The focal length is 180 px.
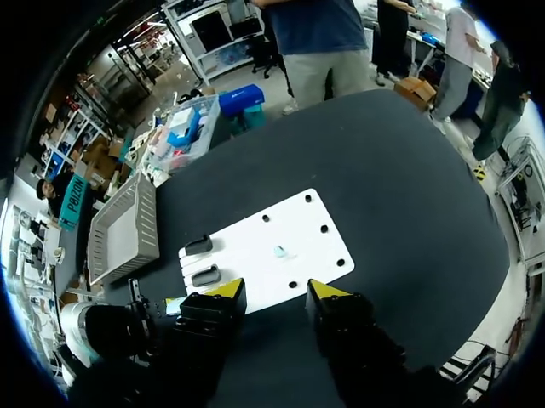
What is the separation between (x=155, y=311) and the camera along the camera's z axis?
5.81 inches

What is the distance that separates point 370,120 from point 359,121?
3.4 cm

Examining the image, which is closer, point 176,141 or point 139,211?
point 139,211

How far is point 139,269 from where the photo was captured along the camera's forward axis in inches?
13.85

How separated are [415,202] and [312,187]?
0.210 m

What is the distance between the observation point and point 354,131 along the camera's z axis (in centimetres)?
35.6

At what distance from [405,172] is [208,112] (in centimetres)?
77.2

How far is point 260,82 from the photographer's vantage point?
185.7 centimetres

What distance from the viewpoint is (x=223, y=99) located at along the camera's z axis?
1092mm

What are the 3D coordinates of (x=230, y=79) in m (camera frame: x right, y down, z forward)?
(-0.695, -2.031, 2.098)

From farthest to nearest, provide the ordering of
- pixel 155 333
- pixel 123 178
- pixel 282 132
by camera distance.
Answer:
pixel 123 178 > pixel 282 132 > pixel 155 333

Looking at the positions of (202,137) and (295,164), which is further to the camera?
(202,137)

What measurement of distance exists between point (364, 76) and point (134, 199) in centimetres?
98.4

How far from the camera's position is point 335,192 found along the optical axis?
12.34 inches

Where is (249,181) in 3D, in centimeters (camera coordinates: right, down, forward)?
(-5.4, -6.6, 36.3)

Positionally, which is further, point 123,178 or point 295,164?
point 123,178

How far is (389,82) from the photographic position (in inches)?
57.56

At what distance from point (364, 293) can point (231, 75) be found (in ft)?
10.300

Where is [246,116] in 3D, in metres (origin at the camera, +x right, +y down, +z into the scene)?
(-0.218, -0.709, 1.168)

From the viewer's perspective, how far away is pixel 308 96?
0.680m

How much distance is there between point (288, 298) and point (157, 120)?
4.538ft

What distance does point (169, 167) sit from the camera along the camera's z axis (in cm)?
60.9

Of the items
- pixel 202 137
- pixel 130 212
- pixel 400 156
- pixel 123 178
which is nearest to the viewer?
pixel 400 156
